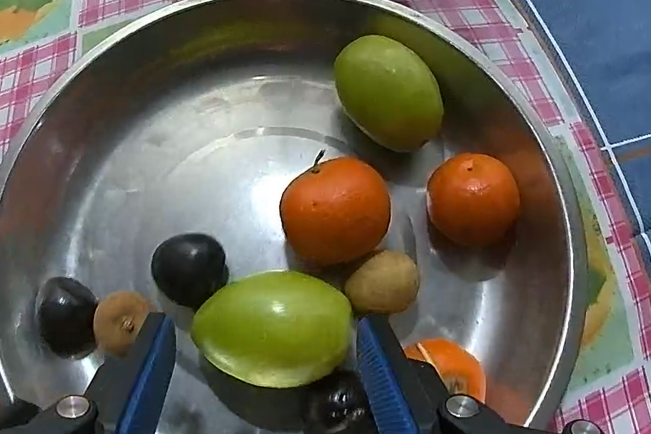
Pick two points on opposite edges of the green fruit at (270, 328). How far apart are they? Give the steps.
True span: about 3.7 cm
Endpoints: (269, 386), (273, 271)
Span in pixels = sqrt((273 - 269)^2 + (386 - 271)^2) = 115 px
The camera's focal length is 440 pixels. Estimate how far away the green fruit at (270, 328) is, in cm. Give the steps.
Distance = focal length * true span / span in pixels = 440 * 3.7 / 115 = 14.2 cm
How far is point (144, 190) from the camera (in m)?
0.186
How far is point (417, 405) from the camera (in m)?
0.078
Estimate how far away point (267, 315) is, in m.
0.131
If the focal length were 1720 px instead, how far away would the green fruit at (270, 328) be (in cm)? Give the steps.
Distance = focal length * true span / span in pixels = 1720 * 3.7 / 115 = 55.3 cm
